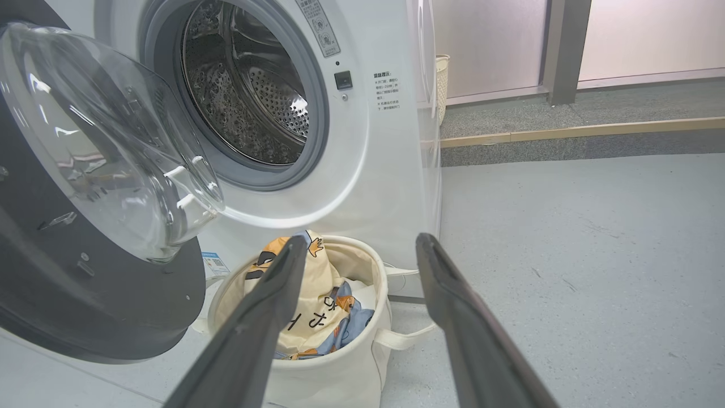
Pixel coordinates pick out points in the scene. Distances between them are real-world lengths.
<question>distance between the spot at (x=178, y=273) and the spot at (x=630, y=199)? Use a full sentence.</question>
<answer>The straight-line distance between the spot at (x=178, y=273) and the spot at (x=630, y=199) is 1.059 m.</answer>
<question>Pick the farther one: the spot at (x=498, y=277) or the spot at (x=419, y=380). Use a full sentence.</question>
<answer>In this photo, of the spot at (x=498, y=277) and the spot at (x=419, y=380), the more distant one is the spot at (x=498, y=277).</answer>
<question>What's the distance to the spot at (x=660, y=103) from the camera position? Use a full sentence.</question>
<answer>The spot at (x=660, y=103) is at a depth of 0.914 m.</answer>
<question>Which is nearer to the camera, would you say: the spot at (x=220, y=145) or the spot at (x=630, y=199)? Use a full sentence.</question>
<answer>Of the spot at (x=630, y=199) and the spot at (x=220, y=145), the one nearer the lens is the spot at (x=220, y=145).</answer>
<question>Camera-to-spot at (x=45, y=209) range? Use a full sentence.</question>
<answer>Looking through the camera, the spot at (x=45, y=209) is about 0.198 m away.</answer>
